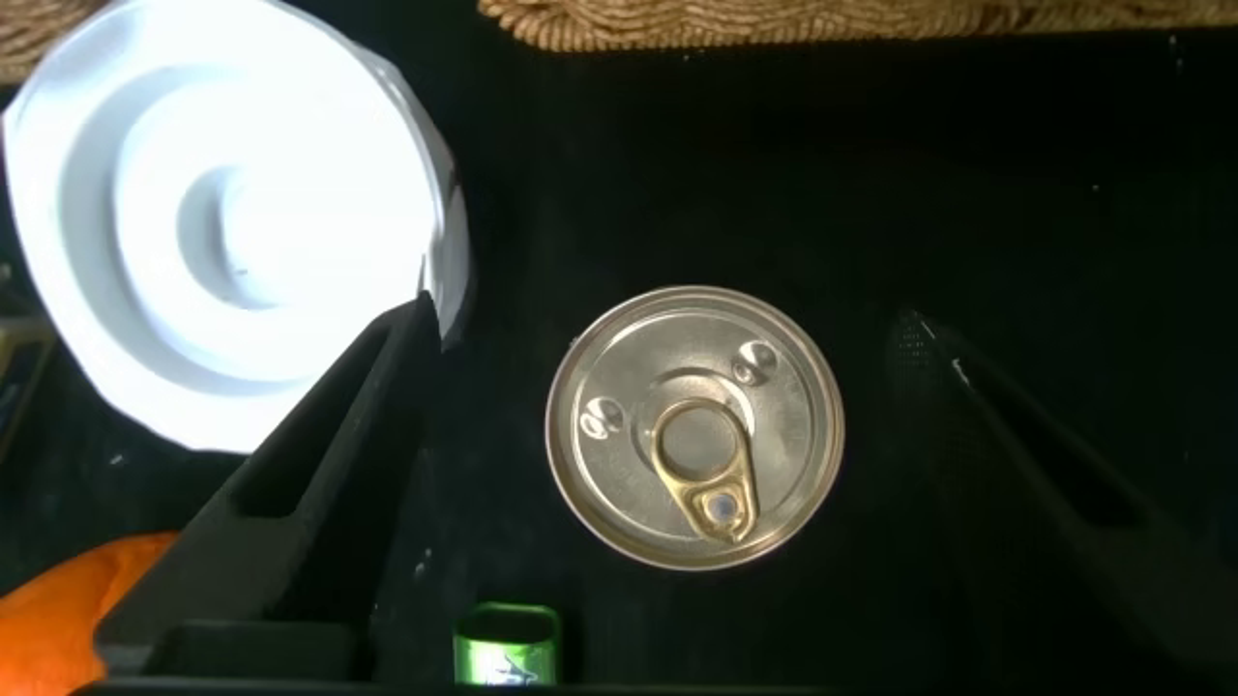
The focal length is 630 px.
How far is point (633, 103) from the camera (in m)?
0.160
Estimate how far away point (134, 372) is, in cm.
15.1
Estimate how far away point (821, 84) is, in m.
0.154
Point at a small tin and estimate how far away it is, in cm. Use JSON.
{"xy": [693, 408], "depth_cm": 13.9}
